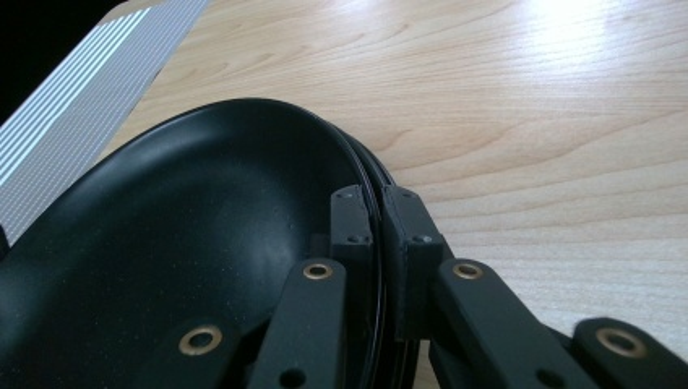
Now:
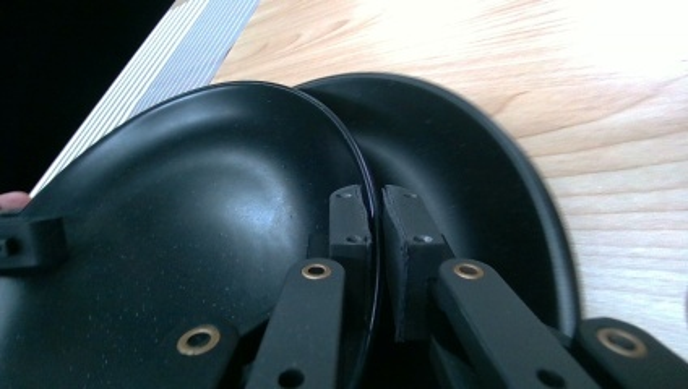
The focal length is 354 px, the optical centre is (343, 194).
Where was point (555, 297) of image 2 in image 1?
hidden
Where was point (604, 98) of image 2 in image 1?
[466, 138]
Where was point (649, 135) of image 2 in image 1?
[493, 169]
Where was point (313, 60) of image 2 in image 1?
[238, 90]
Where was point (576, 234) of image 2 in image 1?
hidden
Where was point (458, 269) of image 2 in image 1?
on the gripper
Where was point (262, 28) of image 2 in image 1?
[191, 54]
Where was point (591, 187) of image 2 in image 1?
[452, 211]
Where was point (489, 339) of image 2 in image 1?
on the gripper
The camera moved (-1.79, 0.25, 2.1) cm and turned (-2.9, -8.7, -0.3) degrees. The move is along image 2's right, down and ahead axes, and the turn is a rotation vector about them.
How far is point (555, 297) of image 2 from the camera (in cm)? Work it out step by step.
Match in image 1: hidden, so can't triangulate
Depth ≈ 8.2 cm
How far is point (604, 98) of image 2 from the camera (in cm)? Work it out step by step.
Match in image 1: (466, 138)
Lens distortion: small
Corrected for the turn = (466, 138) rotated by (2.9, 8.7, 0.3) degrees = (532, 116)
Disparity in x = 532 − 604 = -72 px
Pixels from centre = 532 − 343 = 189 px
Depth = (focal length × move right − pixels from centre × move ahead) / disparity = (354 × (-1.79) − 189 × 2.1) / (-72) = (-633.66 − 396.9) / (-72) = -1030.56 / (-72) = 14.3 cm
